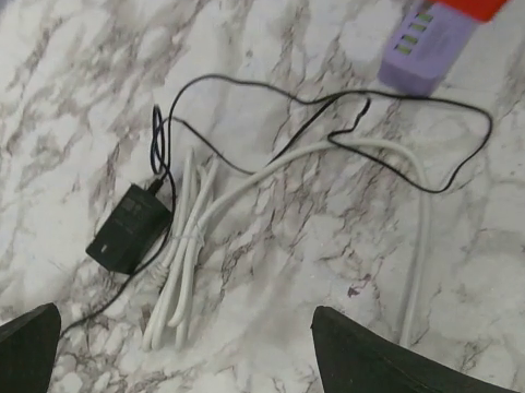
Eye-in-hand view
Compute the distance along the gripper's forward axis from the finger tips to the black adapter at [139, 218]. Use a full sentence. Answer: Only counting the approach direction, the black adapter at [139, 218] is forward of the fingertip plane by 17.9 centimeters.
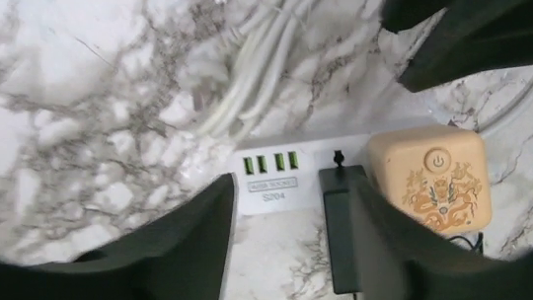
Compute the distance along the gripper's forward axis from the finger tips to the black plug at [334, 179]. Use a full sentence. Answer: Only counting the approach direction, the black plug at [334, 179] is forward of the fingertip plane by 5.6 centimeters.
